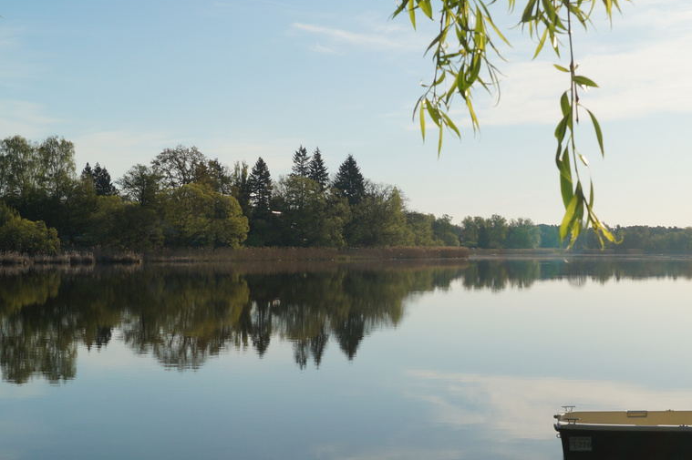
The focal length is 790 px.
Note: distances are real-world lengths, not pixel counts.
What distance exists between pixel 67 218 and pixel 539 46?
7926cm

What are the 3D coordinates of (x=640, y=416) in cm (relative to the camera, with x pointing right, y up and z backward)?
(360, -229, -912)

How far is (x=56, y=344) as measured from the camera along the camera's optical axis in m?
21.1

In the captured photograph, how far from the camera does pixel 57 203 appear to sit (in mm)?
78570

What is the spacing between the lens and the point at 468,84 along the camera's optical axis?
359 cm

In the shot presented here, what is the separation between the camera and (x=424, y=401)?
14.2 m

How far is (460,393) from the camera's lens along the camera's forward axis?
1491cm

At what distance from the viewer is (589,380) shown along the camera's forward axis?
15.8m

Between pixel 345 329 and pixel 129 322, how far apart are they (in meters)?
6.89

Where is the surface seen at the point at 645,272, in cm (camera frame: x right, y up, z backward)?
(2864, -402, -7208)

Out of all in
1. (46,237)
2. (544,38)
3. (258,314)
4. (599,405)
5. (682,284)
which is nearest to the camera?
(544,38)

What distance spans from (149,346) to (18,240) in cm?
5391

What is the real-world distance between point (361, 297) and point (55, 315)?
1397cm

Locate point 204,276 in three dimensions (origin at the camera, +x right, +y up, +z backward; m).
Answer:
(-9.35, -3.33, -56.12)

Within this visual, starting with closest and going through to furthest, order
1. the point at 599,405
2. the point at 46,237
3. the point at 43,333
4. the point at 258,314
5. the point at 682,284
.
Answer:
1. the point at 599,405
2. the point at 43,333
3. the point at 258,314
4. the point at 682,284
5. the point at 46,237

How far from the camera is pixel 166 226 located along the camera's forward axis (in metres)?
78.4

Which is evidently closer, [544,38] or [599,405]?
[544,38]

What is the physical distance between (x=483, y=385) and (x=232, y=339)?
8.74m

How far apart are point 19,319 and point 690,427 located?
23.0m

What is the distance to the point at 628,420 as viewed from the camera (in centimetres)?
911

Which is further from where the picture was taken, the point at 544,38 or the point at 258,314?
the point at 258,314

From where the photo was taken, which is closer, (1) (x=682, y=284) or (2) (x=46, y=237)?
(1) (x=682, y=284)

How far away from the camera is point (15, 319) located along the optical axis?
87.4 ft
